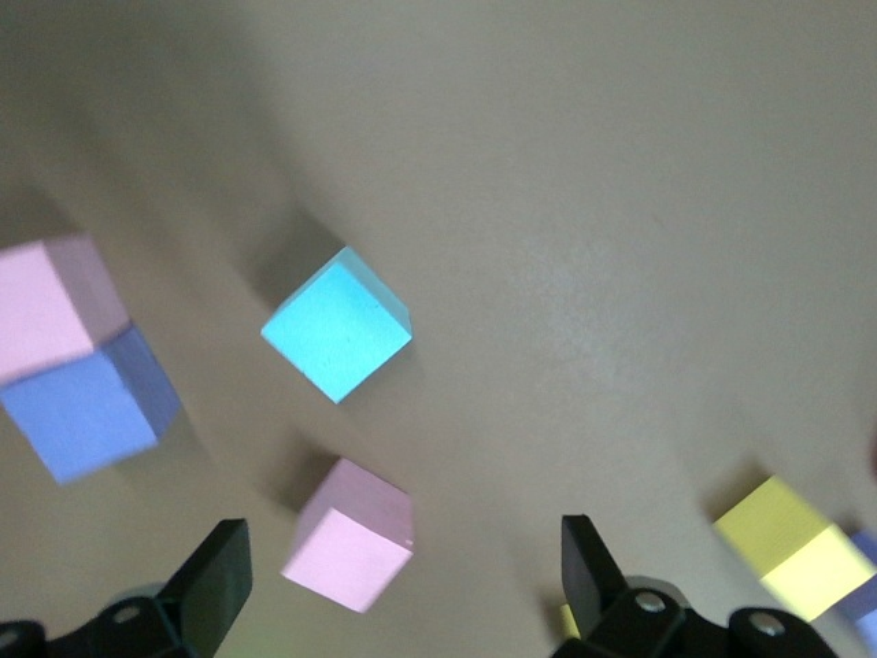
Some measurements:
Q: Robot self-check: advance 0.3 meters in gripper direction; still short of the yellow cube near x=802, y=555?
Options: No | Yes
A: No
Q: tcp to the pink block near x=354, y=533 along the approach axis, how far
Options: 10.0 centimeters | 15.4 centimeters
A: 15.4 centimeters
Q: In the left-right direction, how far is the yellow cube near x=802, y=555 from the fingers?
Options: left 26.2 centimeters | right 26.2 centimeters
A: right 26.2 centimeters
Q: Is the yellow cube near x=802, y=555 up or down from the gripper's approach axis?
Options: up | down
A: down
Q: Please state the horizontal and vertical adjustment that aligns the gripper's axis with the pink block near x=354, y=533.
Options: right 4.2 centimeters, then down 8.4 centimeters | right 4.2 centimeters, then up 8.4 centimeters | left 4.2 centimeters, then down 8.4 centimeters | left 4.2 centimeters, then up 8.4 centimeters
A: left 4.2 centimeters, then down 8.4 centimeters
